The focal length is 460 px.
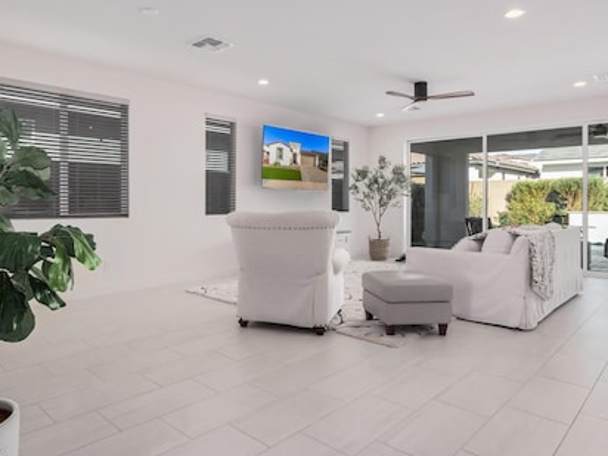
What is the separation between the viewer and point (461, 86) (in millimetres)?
6009

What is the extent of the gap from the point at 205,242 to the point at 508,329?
3720mm

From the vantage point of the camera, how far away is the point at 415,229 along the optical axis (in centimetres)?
889

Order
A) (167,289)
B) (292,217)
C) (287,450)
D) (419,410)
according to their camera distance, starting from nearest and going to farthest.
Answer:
(287,450), (419,410), (292,217), (167,289)

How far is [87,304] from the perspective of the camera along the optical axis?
4468mm

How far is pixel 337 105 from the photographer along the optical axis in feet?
23.3

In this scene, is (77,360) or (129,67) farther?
(129,67)

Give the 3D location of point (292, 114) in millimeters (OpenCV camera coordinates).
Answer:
(-199, -1863, 7375)

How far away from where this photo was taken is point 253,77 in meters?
5.42

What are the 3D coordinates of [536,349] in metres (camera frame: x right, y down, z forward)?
(1.67, 0.87, 3.53)

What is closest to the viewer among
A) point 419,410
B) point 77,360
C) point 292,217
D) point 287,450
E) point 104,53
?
point 287,450

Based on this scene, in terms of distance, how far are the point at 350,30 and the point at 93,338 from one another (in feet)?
10.9

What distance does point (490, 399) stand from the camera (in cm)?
261

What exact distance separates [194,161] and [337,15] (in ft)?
9.61

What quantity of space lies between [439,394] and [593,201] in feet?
18.7

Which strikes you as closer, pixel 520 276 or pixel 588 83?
pixel 520 276

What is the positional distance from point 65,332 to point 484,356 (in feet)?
10.4

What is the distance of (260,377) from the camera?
2.81m

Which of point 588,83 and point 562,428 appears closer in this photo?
point 562,428

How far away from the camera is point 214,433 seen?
2.14 metres

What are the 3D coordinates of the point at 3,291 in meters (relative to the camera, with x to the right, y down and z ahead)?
(-0.87, 0.18, 1.26)

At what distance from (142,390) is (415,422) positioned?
146 cm

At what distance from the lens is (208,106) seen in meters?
6.02
